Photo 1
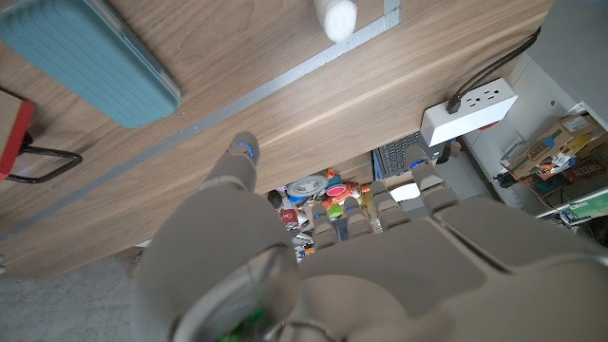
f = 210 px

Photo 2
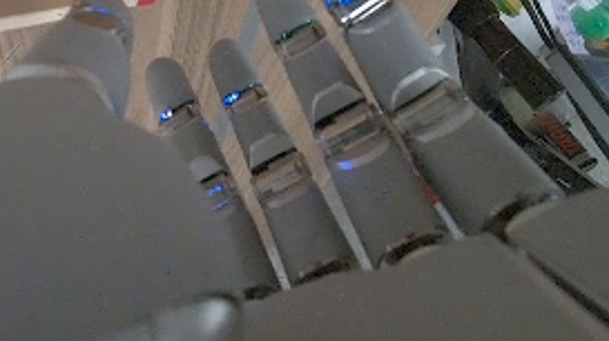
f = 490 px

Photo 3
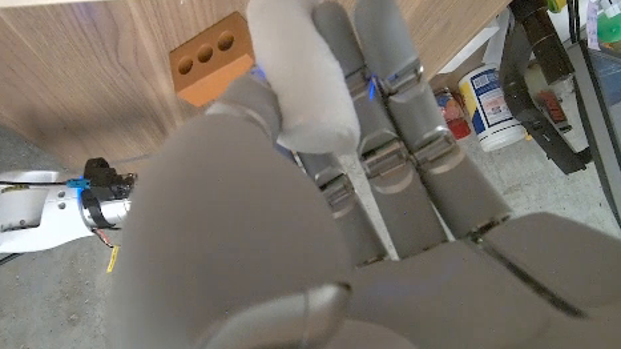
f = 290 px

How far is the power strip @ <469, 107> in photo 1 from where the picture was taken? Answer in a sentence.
As far as I can tell, the power strip @ <469, 107> in photo 1 is 0.390 metres from the camera.
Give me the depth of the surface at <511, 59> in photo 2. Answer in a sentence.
Seen from the camera, the surface at <511, 59> in photo 2 lies at a depth of 0.611 metres.
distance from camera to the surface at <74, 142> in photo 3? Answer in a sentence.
The z-distance from the camera to the surface at <74, 142> in photo 3 is 0.465 metres.
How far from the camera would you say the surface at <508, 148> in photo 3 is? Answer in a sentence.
The surface at <508, 148> in photo 3 sits 1.134 metres from the camera.
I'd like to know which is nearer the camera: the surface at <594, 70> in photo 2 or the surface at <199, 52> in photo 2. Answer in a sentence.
Of the surface at <594, 70> in photo 2 and the surface at <199, 52> in photo 2, the shallower in depth is the surface at <199, 52> in photo 2.
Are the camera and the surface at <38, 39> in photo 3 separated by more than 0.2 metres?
yep
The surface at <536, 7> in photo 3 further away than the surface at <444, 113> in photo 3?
nope
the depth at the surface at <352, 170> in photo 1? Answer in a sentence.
The surface at <352, 170> in photo 1 sits 0.756 metres from the camera.
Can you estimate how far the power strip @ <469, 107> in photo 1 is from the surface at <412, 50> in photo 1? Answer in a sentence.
Going straight from the surface at <412, 50> in photo 1 to the power strip @ <469, 107> in photo 1 covers 0.180 metres.
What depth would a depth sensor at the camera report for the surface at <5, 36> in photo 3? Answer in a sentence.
The picture puts the surface at <5, 36> in photo 3 at a depth of 0.271 metres.
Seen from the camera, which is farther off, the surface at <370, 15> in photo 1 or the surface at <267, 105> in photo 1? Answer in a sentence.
Of the surface at <370, 15> in photo 1 and the surface at <267, 105> in photo 1, the more distant from the viewpoint is the surface at <267, 105> in photo 1.
